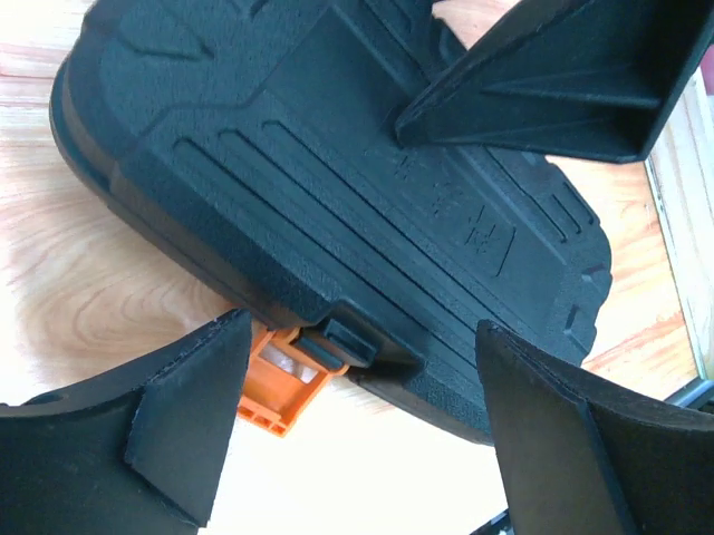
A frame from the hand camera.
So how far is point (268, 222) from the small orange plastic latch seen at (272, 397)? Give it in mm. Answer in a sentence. Point (268, 222) and the small orange plastic latch seen at (272, 397) are 82 mm apart.
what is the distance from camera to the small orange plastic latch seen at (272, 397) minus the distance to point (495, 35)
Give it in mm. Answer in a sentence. The small orange plastic latch seen at (272, 397) is more remote from the camera than point (495, 35) by 54 mm.
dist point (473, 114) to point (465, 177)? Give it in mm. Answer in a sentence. Between point (473, 114) and point (465, 177), the distance is 38 mm.
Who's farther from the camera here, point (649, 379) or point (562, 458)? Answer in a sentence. Of point (649, 379) and point (562, 458), the more remote from the camera is point (649, 379).
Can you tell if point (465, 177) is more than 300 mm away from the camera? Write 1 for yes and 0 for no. 0
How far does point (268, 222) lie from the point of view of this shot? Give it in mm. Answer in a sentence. The camera sees point (268, 222) at a depth of 124 mm.
